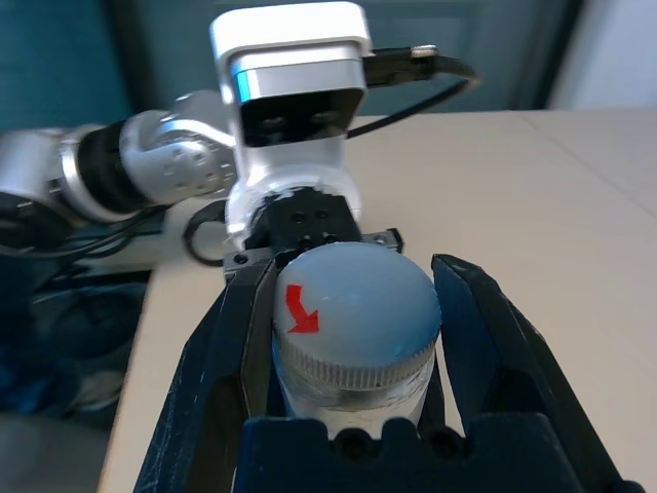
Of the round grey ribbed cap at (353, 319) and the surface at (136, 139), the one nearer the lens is the round grey ribbed cap at (353, 319).
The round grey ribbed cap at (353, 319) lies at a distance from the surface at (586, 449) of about 0.058 meters.
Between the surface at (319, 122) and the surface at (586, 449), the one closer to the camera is the surface at (586, 449).
